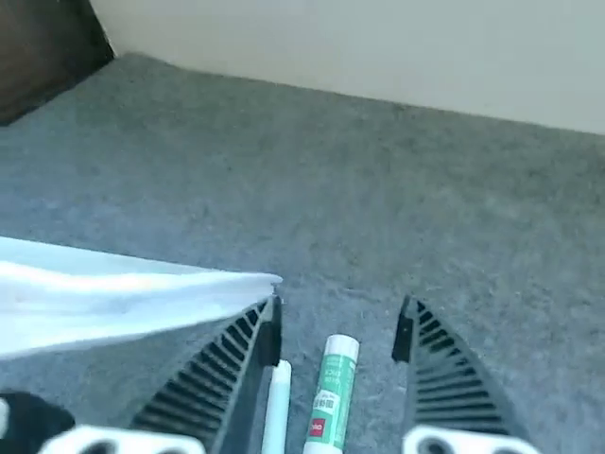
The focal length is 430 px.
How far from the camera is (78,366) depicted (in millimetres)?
314

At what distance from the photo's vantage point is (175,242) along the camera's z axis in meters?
0.391

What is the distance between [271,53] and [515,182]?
1.150ft

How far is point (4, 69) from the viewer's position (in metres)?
0.583

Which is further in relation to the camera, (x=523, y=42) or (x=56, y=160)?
(x=56, y=160)

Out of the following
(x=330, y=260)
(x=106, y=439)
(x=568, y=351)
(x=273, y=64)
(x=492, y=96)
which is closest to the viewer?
(x=106, y=439)

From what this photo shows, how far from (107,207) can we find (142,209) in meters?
0.039

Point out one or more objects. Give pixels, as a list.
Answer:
- white pen (277, 410)
- glue stick (331, 388)

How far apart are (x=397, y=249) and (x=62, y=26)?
0.604m

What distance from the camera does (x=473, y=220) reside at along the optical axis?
14.73 inches

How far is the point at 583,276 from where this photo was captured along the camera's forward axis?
12.63 inches

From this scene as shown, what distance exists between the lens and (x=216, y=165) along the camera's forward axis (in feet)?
1.566

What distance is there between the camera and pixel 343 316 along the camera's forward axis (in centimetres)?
31.9

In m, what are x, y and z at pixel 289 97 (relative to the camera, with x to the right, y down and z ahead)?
(-0.033, -0.174, 0.571)

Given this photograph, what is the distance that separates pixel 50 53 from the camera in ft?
2.048

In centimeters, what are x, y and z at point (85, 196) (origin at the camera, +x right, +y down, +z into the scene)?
(-24.5, -3.3, 45.8)

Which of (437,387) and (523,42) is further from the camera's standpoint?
(523,42)

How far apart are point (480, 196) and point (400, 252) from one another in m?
0.103
